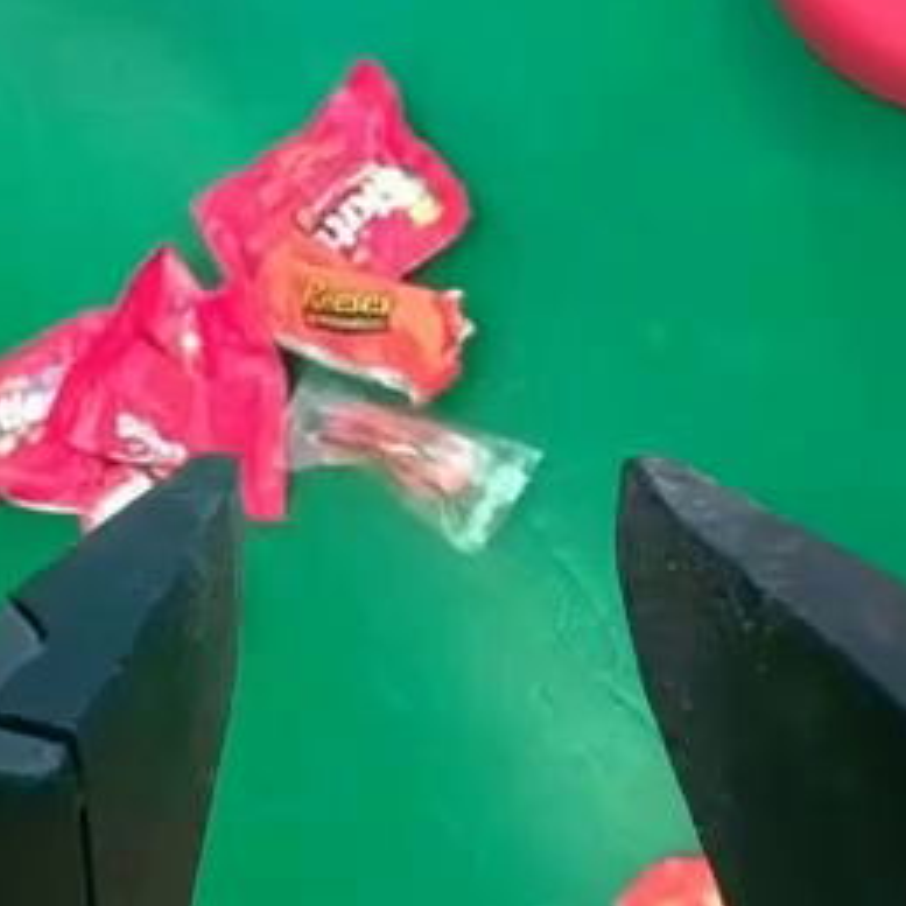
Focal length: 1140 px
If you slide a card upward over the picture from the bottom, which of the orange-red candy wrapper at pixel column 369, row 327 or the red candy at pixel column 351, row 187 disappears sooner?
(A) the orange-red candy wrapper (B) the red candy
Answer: A
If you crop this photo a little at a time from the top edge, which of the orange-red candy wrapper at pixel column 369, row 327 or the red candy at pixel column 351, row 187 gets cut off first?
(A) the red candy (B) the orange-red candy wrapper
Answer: A
